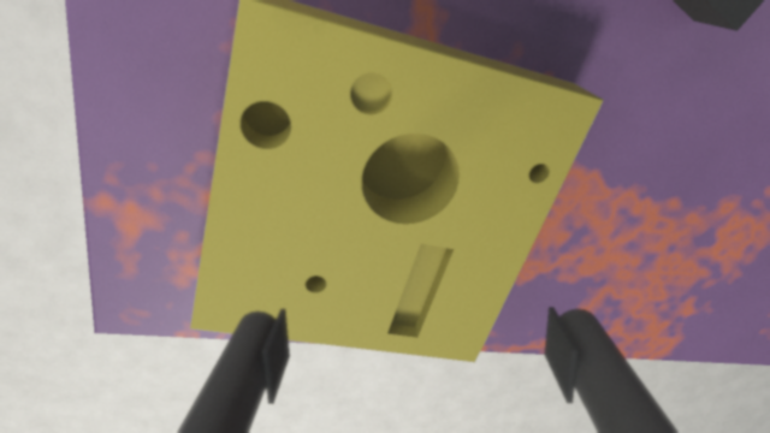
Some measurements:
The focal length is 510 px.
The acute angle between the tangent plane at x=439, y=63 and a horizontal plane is 0 deg.
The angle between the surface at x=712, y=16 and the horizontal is 89 deg.
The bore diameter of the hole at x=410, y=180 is 4 cm.
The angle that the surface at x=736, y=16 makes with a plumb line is 90 deg.
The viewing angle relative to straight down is 30 deg.
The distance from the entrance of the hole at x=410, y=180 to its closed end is 2 cm.
